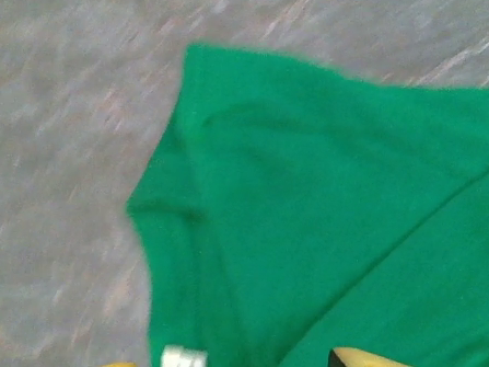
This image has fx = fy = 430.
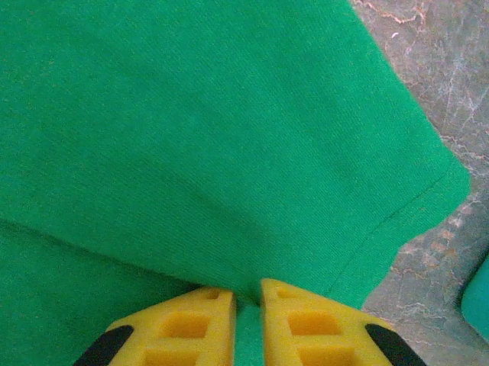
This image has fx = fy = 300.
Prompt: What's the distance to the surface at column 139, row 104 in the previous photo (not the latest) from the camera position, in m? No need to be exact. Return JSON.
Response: {"value_m": 0.24}

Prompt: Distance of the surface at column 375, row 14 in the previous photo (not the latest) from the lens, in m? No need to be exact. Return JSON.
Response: {"value_m": 0.24}

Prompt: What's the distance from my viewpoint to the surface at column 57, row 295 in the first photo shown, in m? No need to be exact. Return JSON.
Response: {"value_m": 0.22}

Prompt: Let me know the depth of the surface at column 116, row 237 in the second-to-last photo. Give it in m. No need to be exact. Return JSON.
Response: {"value_m": 0.22}

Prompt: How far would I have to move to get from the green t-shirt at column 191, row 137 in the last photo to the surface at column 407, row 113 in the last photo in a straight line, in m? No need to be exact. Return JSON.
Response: {"value_m": 0.08}

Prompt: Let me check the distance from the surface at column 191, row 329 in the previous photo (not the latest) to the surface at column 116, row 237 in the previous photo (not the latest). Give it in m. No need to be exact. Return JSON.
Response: {"value_m": 0.06}

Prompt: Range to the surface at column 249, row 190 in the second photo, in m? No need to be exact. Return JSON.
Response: {"value_m": 0.09}

